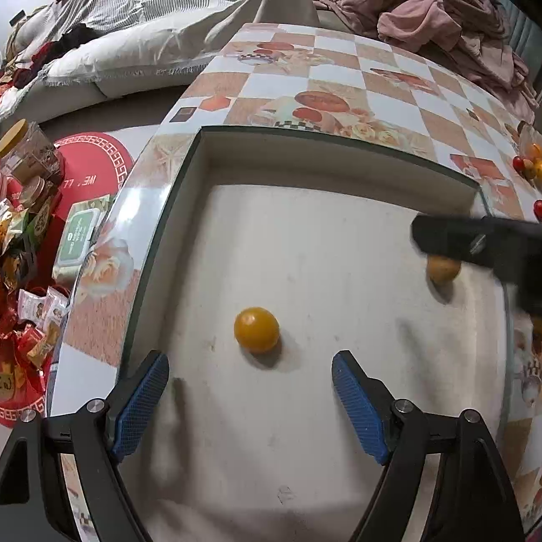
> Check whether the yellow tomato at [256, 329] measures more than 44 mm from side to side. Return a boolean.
False
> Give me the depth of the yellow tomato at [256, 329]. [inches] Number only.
4.6
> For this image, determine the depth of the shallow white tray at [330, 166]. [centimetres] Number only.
15.6
